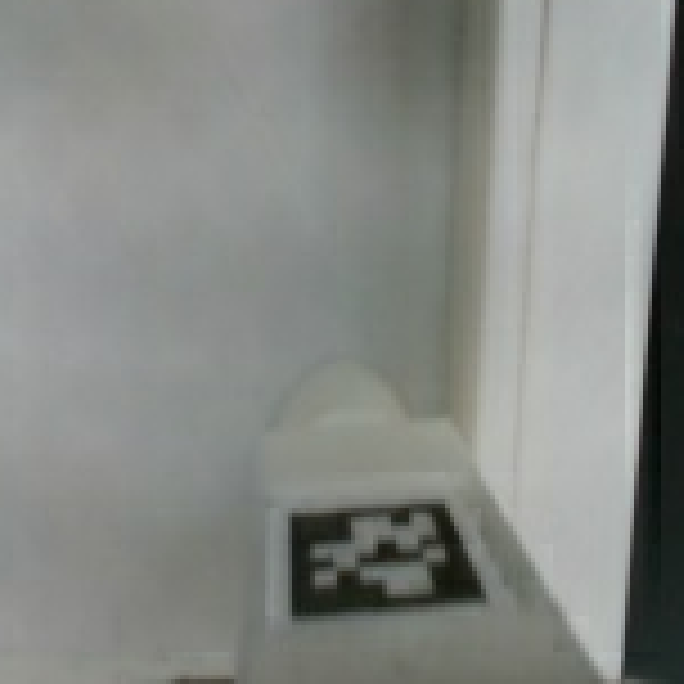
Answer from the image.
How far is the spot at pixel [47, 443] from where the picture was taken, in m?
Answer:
0.139 m
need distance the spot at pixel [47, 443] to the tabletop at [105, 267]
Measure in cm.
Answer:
2.3 cm
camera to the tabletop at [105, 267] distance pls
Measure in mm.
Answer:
137 mm
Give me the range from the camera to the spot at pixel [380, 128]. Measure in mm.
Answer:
137 mm
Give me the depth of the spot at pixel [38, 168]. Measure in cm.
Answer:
13.4 cm
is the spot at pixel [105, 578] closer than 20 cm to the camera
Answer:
Yes
